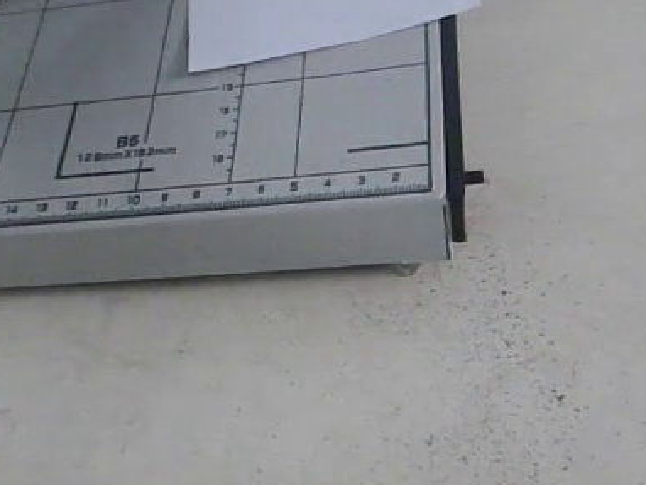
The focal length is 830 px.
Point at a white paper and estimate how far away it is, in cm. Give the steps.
Pixel: (259, 9)
Edge pixels: (190, 14), (452, 14)
Apparent size = 452 - 190 = 262 px
Actual size ≈ 9.2 cm
Depth = focal length * actual size / apparent size = 830 * 9.2 / 262 = 29.1 cm
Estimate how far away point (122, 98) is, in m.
0.279
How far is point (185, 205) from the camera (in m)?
0.250
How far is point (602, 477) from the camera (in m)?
0.223
